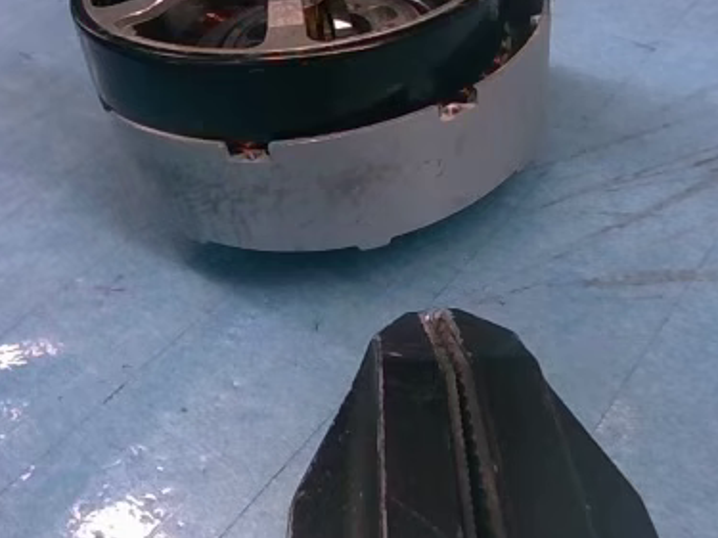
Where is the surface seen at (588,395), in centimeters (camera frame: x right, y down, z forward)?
(3.7, 2.0, 12.3)

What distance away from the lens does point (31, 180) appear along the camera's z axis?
189mm

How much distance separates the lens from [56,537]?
11.8 cm

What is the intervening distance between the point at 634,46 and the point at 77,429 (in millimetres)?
158

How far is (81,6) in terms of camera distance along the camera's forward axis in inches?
5.51

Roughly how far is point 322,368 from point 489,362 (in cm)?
5.8

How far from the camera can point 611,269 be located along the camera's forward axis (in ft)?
0.463

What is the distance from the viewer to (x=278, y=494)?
119 mm

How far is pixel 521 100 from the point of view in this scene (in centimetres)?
14.2

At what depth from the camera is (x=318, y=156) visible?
5.04 inches

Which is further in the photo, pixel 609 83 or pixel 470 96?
pixel 609 83

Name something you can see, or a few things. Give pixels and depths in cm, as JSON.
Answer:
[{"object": "grey motor housing", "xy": [359, 182], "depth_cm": 13.2}]

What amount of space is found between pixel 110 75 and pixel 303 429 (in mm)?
71

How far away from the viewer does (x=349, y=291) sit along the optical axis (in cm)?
14.7

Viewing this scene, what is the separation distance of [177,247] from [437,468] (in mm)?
107

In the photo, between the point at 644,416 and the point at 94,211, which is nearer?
the point at 644,416

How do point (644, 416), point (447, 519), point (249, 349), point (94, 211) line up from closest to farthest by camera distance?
point (447, 519), point (644, 416), point (249, 349), point (94, 211)

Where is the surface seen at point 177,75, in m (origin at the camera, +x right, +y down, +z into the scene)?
(-0.030, -0.032, 0.124)
